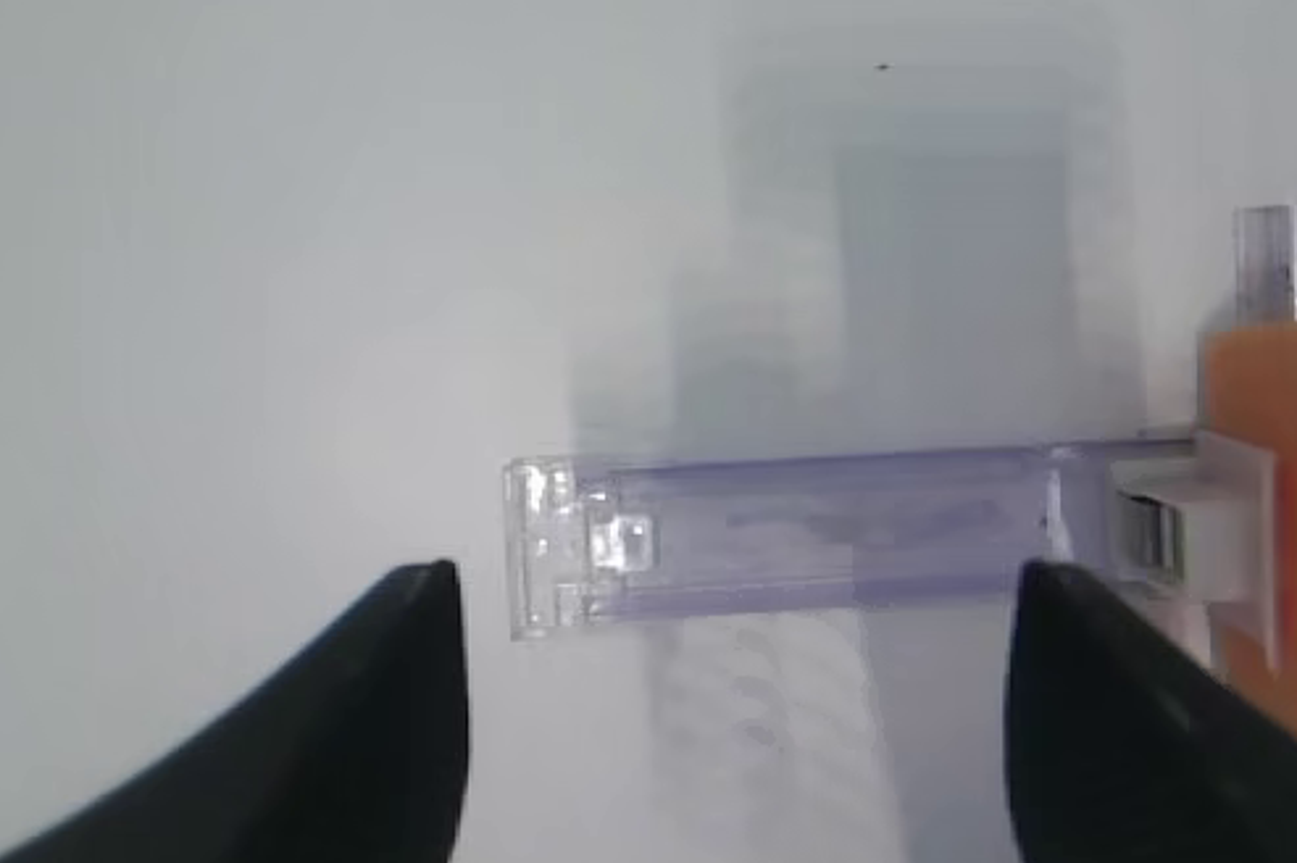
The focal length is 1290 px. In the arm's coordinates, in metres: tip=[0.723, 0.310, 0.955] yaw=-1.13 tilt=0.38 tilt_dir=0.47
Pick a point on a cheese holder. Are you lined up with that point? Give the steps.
Cheese holder: at (806, 535)
Spot straight below the gripper: (735, 446)
Gap right in the picture ≈ 0.016 m
Gap up in the picture ≈ -0.020 m
Picture right, in the arm's axes = (cos(yaw), sin(yaw)) = (cos(-1.13), sin(-1.13)) = (0.427, -0.904)
Picture up, in the arm's axes = (-sin(yaw), cos(yaw)) = (0.904, 0.427)
Move = gap right * picture right + gap up * picture up = 0.016 * (0.427, -0.904) + (-0.020) * (0.904, 0.427) = (-0.011, -0.023) m
Goal = tip + move = (0.723, 0.310) + (-0.011, -0.023) = (0.712, 0.287) m
Length of the move = sqrt((-0.011)^2 + (-0.023)^2) = 0.025 m
Lined up (within 0.02 m)? 0.025 >= 0.02, so no
